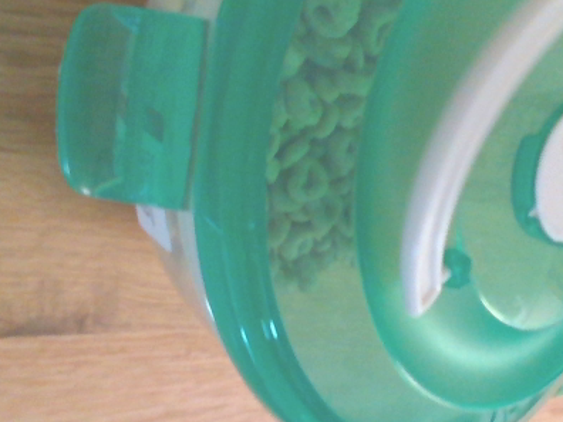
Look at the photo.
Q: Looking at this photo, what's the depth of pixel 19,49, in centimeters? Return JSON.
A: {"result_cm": 22.9}
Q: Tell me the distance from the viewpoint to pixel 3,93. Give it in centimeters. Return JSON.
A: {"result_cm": 22.8}
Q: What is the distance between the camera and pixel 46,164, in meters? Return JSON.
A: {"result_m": 0.238}
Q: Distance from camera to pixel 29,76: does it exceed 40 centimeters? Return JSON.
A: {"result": false}
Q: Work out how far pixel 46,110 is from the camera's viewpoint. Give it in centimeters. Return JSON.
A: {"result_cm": 23.6}
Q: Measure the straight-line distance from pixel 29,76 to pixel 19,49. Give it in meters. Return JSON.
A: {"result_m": 0.007}
